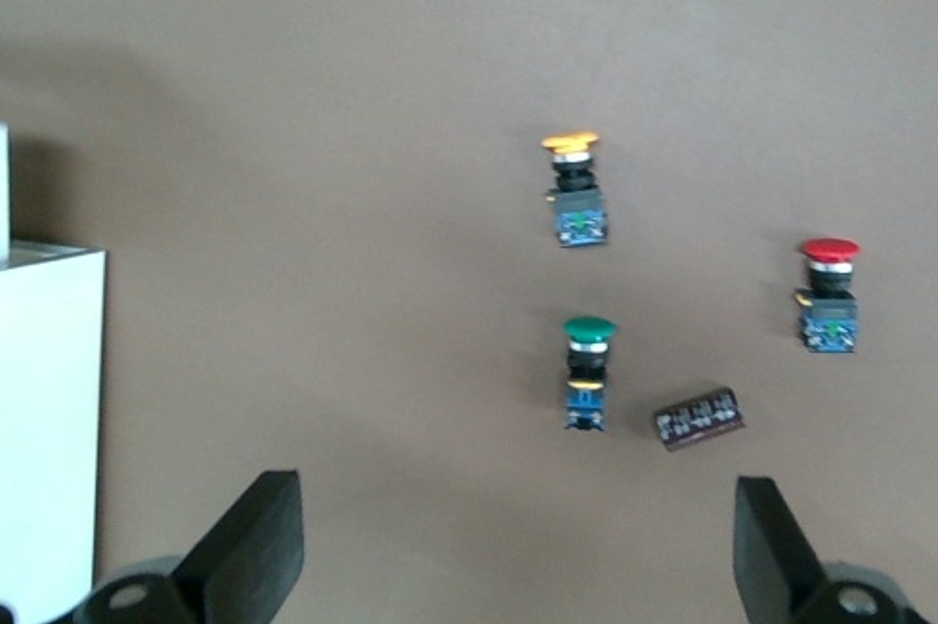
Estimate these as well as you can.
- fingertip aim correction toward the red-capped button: Right by 0.19 m and up by 0.00 m
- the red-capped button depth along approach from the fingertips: 0.36 m
